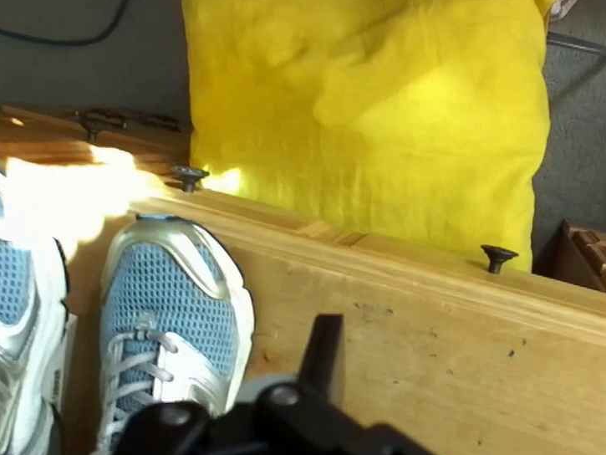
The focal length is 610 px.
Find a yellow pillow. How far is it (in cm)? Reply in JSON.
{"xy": [369, 104], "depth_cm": 59.2}
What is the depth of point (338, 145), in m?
0.610
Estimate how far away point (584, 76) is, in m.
1.042
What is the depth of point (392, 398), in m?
0.429
